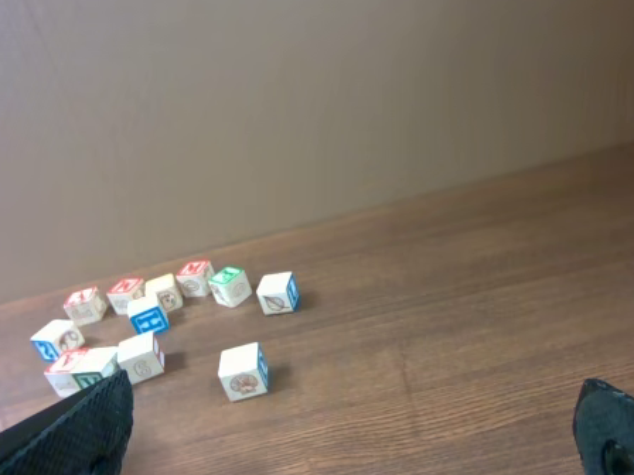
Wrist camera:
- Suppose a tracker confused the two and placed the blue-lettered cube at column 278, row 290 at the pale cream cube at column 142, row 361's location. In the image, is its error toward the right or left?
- Left
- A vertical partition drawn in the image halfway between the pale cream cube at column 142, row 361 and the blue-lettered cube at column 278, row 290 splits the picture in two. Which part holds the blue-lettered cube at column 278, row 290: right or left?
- Right
